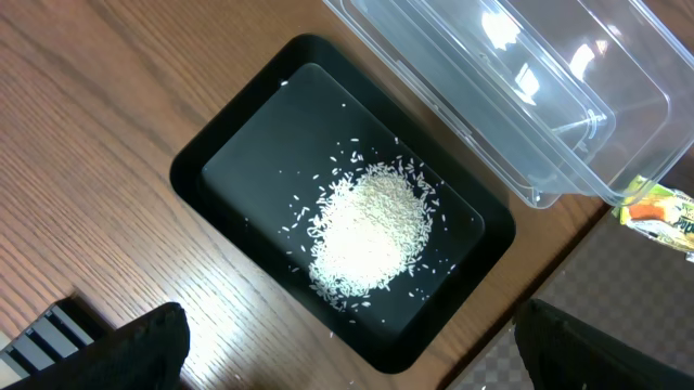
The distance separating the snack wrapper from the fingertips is 41.5 cm.
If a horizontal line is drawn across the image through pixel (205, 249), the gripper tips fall below it.
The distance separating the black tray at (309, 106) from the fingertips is 28.3 cm.
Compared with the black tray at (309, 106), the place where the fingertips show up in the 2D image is lower.
